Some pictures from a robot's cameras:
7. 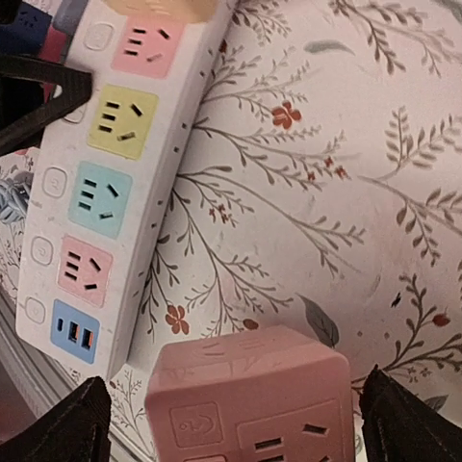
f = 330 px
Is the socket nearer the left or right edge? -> left
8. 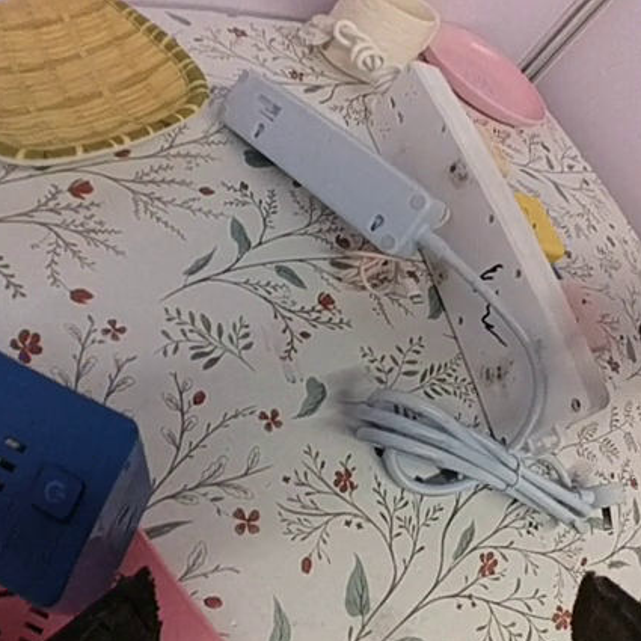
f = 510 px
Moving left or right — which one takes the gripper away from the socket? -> right
